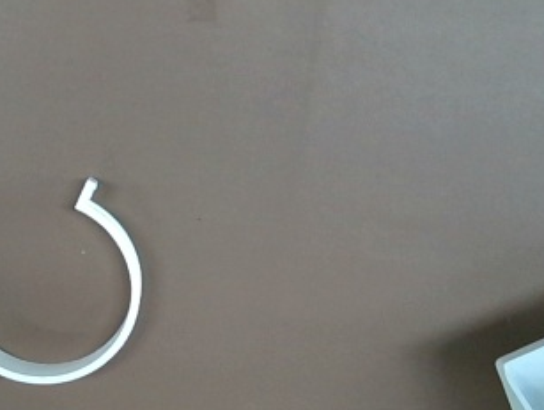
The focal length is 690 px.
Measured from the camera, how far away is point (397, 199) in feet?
1.947

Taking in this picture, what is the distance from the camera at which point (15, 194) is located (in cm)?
54.2

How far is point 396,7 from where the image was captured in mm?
567

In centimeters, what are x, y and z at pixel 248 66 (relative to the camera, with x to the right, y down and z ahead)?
(-2.0, -11.2, 55.6)

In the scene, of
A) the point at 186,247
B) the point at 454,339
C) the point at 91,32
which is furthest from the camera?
the point at 454,339

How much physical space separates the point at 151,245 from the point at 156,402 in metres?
0.138

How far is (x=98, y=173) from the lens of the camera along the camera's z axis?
55.0 centimetres

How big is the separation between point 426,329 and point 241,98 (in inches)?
9.99

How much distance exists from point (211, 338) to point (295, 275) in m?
0.088

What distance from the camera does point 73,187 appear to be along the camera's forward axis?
54.9 cm

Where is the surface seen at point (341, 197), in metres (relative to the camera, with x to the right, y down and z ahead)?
(0.055, -0.006, 0.586)

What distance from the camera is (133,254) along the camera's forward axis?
1.820ft

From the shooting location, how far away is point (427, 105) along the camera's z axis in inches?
23.00

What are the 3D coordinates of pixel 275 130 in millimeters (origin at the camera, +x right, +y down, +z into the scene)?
(1, -61, 568)

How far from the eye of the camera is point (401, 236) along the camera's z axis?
599mm

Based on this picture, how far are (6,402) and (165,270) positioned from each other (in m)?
0.180

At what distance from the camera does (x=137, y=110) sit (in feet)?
1.795

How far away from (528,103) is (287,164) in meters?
0.204

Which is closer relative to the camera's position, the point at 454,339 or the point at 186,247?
the point at 186,247

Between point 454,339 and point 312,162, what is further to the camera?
point 454,339

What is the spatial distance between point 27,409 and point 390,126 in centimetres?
38.9

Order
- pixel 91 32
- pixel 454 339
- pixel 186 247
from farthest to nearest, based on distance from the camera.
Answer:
pixel 454 339
pixel 186 247
pixel 91 32
